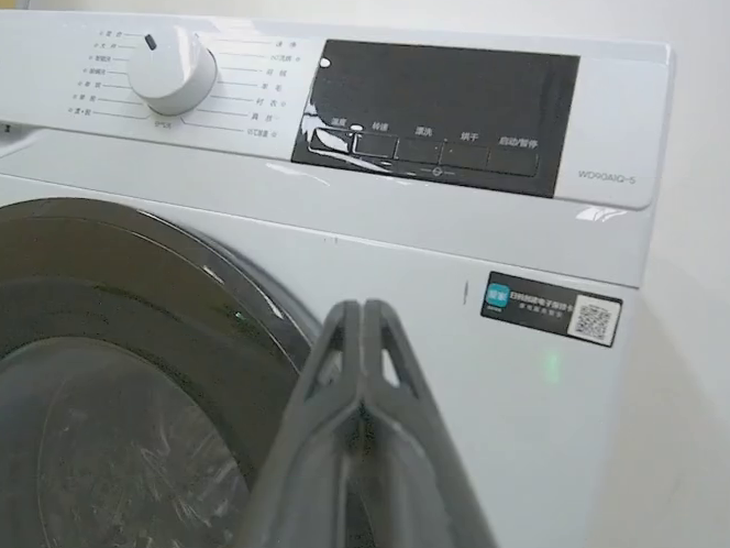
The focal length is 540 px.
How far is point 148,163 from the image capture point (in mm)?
362

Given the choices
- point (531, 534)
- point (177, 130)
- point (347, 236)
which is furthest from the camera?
point (177, 130)

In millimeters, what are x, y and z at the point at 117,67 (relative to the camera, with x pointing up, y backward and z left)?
(148, -385, 178)

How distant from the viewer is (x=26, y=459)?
41.4 cm

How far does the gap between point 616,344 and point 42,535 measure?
453 mm

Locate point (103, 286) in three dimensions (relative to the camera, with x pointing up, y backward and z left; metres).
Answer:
(-0.008, -0.324, 0.159)

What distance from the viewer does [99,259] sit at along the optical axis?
32.6 centimetres

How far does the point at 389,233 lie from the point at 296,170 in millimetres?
74

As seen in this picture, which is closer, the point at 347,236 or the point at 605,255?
the point at 605,255

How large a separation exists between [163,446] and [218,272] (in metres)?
0.161

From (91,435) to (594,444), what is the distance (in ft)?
1.147

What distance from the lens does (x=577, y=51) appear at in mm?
303

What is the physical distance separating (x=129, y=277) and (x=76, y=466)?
0.630 ft

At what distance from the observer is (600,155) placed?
28.6 cm

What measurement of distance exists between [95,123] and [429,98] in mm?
237

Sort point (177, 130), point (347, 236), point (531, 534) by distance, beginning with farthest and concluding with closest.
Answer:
point (177, 130)
point (347, 236)
point (531, 534)

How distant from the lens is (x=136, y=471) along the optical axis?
391 millimetres

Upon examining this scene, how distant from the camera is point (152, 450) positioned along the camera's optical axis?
38.3 cm

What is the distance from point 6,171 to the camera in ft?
1.289

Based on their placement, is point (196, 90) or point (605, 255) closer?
point (605, 255)

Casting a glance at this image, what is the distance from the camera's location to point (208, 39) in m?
0.369

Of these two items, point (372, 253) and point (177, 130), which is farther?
point (177, 130)

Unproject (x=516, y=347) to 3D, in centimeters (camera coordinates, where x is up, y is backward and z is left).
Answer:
(-3.8, -28.0, -7.8)
